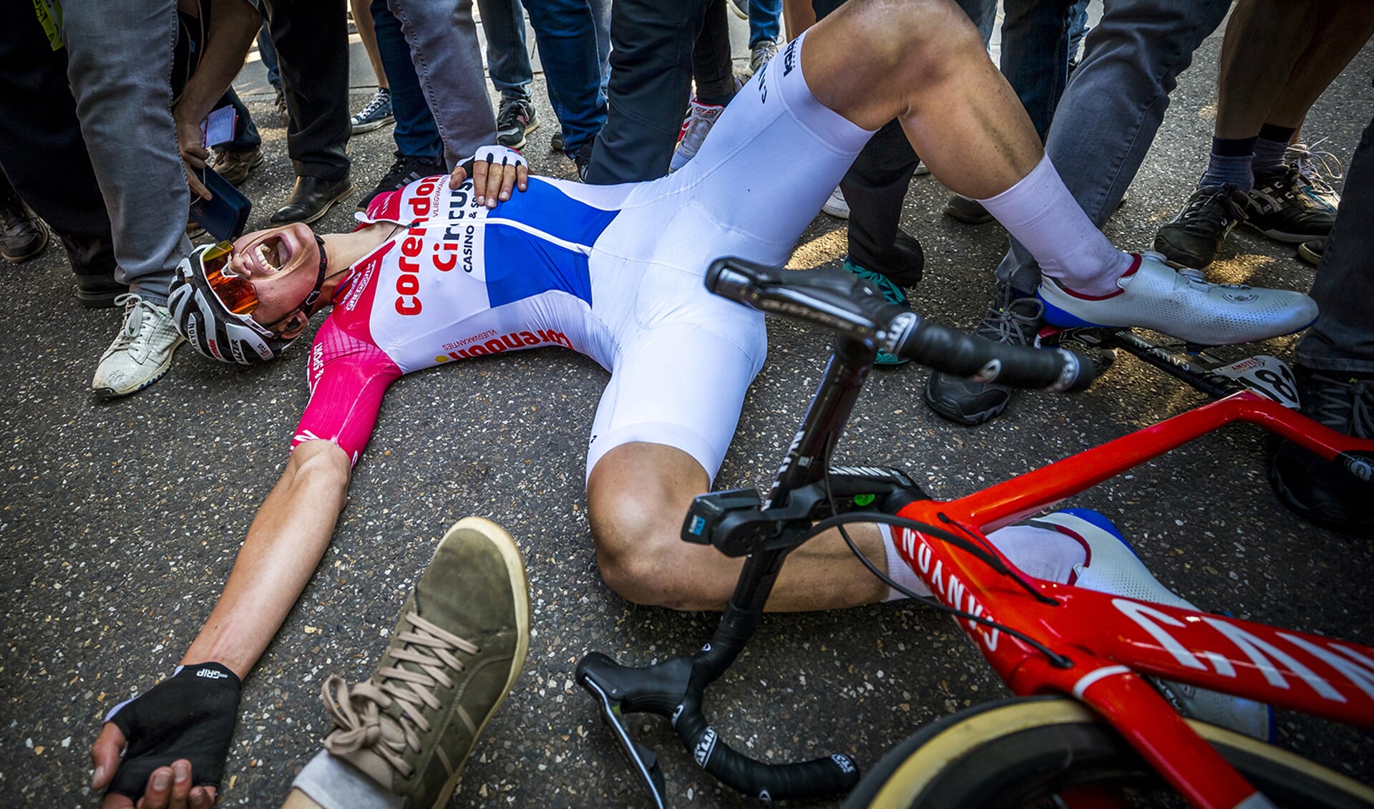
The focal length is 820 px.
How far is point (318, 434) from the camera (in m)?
0.971
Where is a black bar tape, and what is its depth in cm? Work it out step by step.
Position in the image: (758, 771)
Opposite edges: (678, 737), (851, 789)
Span in pixels = √((851 - 678)² + (789 - 737)²) = 181 px
Actual span ≈ 14.7 cm
Distance = focal length × actual span / span in pixels = 820 × 14.7 / 181 = 66.6 cm
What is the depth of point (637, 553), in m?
0.768
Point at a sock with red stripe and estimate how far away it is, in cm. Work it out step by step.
Position in the image: (1058, 233)
Opposite edges: (1013, 185), (1117, 290)
Span in pixels = √((1117 - 1013)² + (290 - 185)²) = 148 px
Actual span ≈ 15.2 cm
Distance = focal length × actual span / span in pixels = 820 × 15.2 / 148 = 84.2 cm
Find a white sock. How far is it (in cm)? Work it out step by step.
Position in the image: (1013, 545)
Opposite edges: (889, 565), (1084, 551)
Span in pixels = √((1084 - 889)² + (565 - 551)²) = 196 px
Actual span ≈ 17.8 cm
Distance = focal length × actual span / span in pixels = 820 × 17.8 / 196 = 74.5 cm
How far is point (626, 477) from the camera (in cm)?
78.8
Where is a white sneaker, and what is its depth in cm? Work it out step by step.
Position in the image: (1182, 306)
Opposite edges: (1036, 293), (1314, 315)
Span in pixels = √((1314 - 1036)² + (315 - 293)²) = 279 px
Actual span ≈ 30.3 cm
Distance = focal length × actual span / span in pixels = 820 × 30.3 / 279 = 89.1 cm
